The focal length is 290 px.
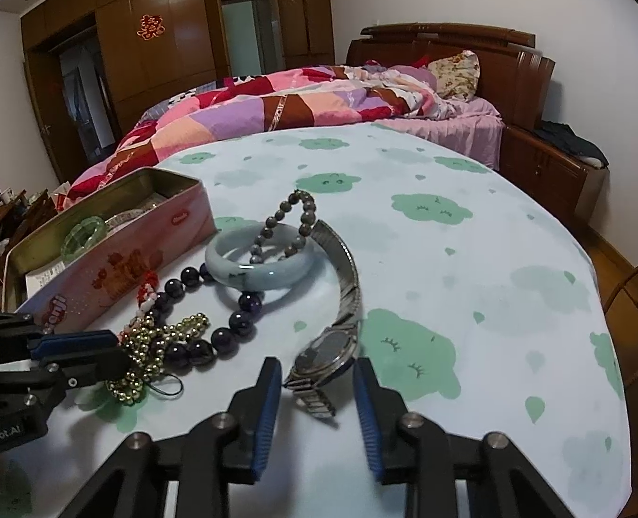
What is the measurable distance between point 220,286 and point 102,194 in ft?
0.702

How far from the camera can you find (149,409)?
11.6 centimetres

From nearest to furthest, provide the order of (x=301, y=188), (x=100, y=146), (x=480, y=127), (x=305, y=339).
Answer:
(x=305, y=339) → (x=301, y=188) → (x=480, y=127) → (x=100, y=146)

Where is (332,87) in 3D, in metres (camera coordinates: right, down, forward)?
(0.063, -0.777, 1.137)

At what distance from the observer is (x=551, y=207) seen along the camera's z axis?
1.046 meters

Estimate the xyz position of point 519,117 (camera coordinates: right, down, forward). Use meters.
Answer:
(1.059, -0.796, 1.138)

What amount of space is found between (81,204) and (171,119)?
94.4 cm

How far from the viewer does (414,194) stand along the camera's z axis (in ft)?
0.838

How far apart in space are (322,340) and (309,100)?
1083 millimetres

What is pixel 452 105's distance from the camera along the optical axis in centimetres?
118.4

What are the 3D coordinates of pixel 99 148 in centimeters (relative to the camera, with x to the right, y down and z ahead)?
(-332.8, -182.9, 328.1)

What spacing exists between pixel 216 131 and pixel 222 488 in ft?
3.236

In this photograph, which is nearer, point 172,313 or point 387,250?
point 172,313

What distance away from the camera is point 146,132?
3.397 ft

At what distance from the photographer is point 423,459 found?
0.056 metres

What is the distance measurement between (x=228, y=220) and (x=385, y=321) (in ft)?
0.564

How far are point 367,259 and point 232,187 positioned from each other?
0.617ft

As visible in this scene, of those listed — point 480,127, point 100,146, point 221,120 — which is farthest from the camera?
point 100,146

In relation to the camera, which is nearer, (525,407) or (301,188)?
(525,407)

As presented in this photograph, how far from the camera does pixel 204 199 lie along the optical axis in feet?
0.726

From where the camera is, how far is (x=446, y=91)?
1.288 meters

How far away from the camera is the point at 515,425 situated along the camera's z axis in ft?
0.293

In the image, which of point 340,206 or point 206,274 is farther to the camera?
point 340,206
